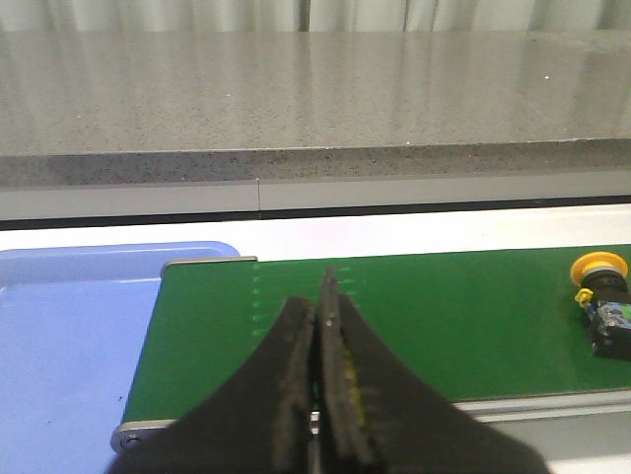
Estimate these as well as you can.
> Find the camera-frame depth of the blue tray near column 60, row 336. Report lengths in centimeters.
I'd say 42cm.
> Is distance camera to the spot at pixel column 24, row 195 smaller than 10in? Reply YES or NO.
NO
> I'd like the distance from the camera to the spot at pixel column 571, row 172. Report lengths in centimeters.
Close to 60cm.
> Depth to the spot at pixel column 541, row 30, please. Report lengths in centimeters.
Roughly 115cm.
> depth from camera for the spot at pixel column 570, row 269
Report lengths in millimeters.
Approximately 406mm.
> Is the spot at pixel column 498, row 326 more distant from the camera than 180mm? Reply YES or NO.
YES
